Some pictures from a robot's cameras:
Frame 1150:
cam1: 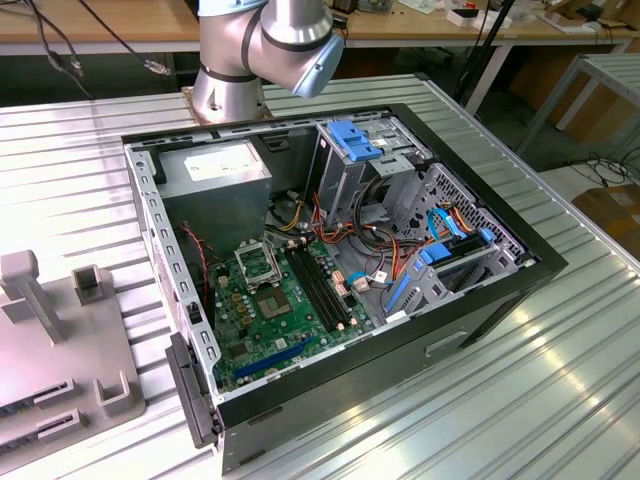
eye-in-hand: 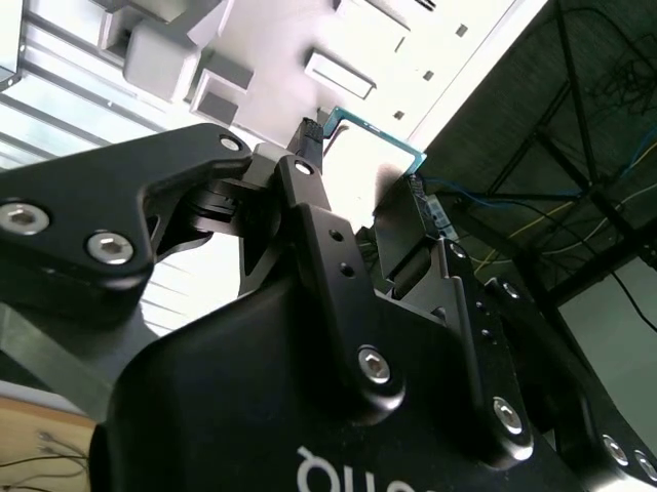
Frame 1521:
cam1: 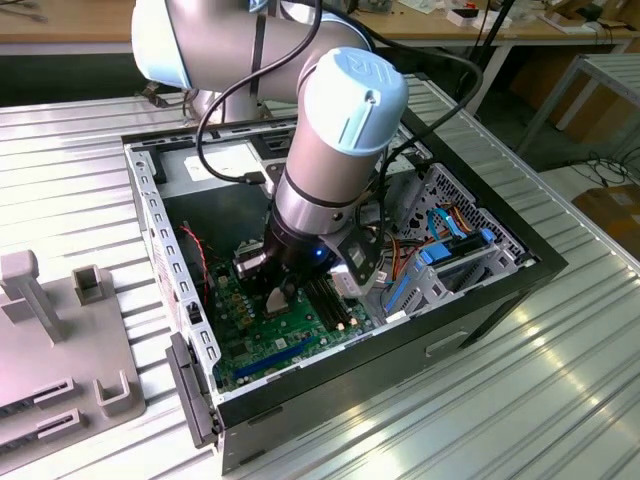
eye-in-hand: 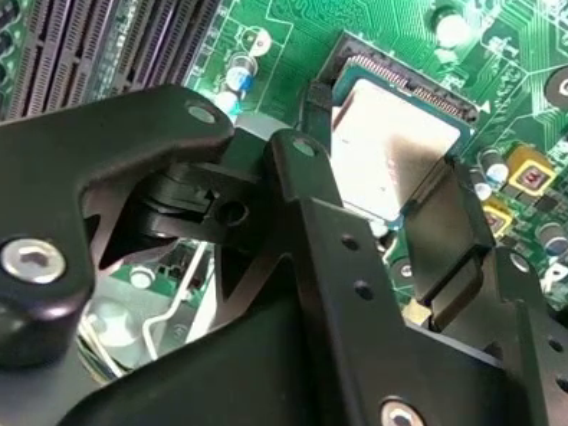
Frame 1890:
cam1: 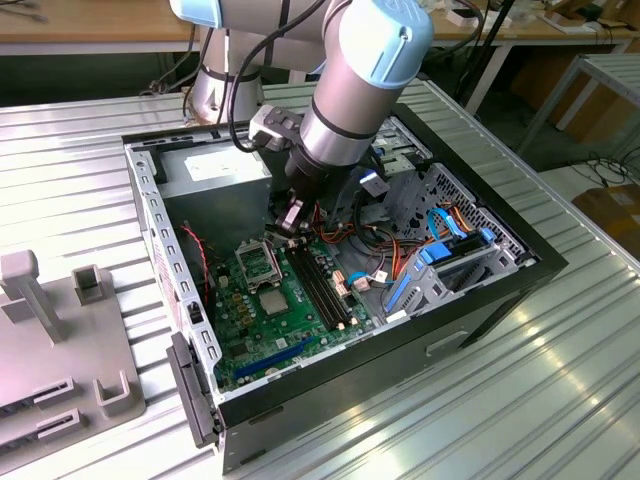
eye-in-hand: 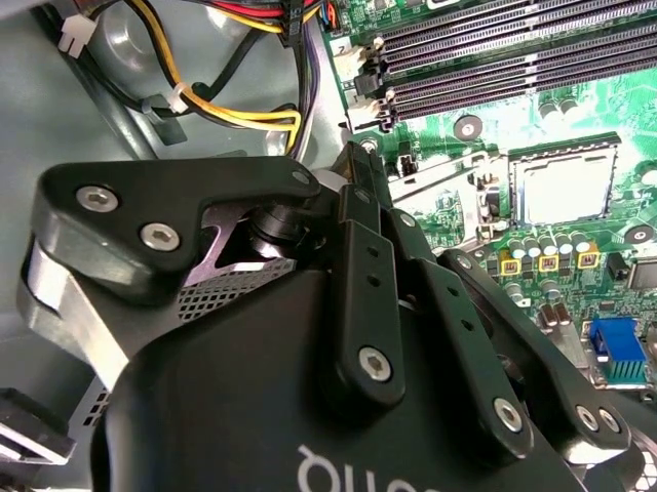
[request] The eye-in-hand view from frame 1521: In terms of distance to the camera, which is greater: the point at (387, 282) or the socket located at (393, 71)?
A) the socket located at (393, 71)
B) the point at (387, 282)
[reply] A
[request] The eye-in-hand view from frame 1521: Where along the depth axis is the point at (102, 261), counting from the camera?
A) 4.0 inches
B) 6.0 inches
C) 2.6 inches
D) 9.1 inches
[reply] A
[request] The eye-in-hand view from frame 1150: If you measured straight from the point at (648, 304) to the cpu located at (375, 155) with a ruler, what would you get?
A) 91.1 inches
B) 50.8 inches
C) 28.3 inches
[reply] B
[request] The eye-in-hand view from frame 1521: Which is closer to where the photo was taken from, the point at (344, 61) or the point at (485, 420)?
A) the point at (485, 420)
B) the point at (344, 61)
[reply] A
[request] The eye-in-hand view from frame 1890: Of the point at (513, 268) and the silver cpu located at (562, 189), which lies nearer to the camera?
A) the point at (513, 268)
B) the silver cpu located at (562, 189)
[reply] B
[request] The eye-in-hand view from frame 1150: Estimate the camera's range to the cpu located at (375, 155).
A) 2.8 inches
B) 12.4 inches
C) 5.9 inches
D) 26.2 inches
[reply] C
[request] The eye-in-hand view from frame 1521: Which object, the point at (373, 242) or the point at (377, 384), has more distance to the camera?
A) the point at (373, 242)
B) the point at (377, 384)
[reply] A
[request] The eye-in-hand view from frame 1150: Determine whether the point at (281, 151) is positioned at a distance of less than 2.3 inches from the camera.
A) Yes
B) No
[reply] B
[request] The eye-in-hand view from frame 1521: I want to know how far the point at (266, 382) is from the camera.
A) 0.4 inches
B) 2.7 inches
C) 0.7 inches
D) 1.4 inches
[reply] B
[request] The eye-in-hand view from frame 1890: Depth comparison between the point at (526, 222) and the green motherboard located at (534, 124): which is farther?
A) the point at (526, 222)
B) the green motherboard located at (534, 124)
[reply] A
